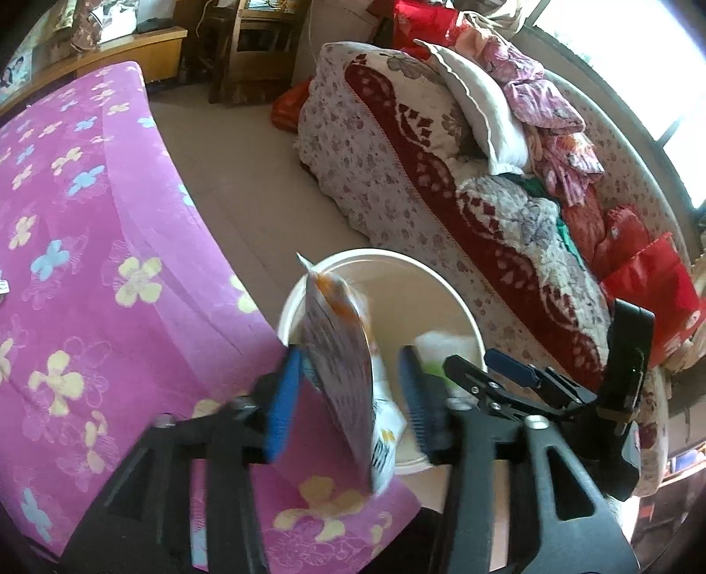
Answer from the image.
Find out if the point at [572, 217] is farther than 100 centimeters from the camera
no

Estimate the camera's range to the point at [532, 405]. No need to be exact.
The camera is 13 centimeters from the point at [532, 405].

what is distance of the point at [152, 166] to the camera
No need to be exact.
Its depth is about 18 centimeters.

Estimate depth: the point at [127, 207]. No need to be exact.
About 16 centimeters.

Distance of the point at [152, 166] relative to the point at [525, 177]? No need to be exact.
I'd say 83 centimeters.

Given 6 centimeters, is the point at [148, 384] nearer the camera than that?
no

